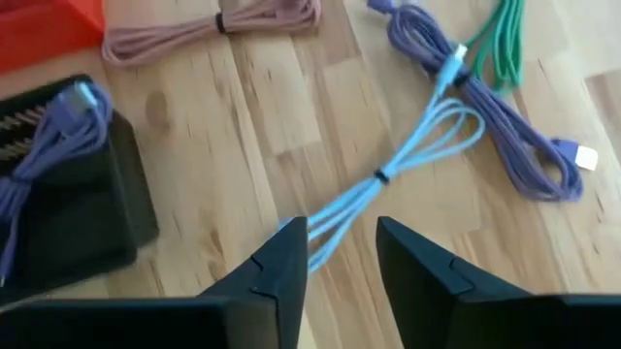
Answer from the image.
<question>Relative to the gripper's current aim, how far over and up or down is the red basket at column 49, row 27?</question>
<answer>7.3 inches to the left, 2.9 inches up</answer>
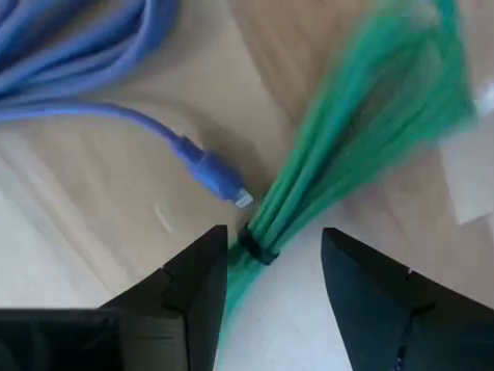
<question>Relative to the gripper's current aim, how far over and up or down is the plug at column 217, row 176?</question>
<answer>0.7 inches to the left, 1.0 inches up</answer>
